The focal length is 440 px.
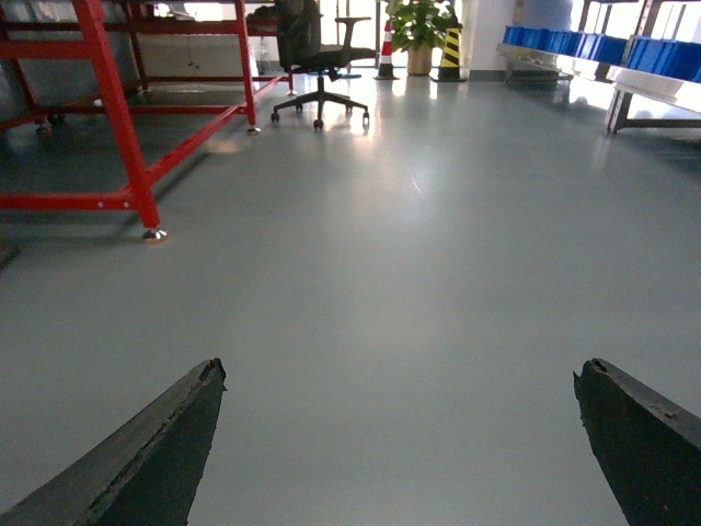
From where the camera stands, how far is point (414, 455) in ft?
2.494

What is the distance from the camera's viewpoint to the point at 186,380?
9.0 cm

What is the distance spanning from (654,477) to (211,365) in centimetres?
8.8

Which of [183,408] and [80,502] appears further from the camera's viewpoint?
[183,408]

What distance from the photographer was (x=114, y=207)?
1385 mm

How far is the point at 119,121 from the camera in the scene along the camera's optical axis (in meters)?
1.232

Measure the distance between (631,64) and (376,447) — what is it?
253.5cm

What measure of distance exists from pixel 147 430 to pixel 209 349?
0.976 meters

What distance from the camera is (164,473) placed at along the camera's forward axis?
7.8cm

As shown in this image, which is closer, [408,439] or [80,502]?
[80,502]

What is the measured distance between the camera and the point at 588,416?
9.5 centimetres

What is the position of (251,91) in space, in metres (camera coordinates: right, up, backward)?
(-0.611, 1.054, -2.537)

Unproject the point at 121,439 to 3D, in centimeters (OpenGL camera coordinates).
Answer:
(-4.0, -2.9, -7.5)

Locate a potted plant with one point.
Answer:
[418,27]

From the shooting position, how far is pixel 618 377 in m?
0.087

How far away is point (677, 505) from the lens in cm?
7.2

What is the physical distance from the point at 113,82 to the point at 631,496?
142.0cm
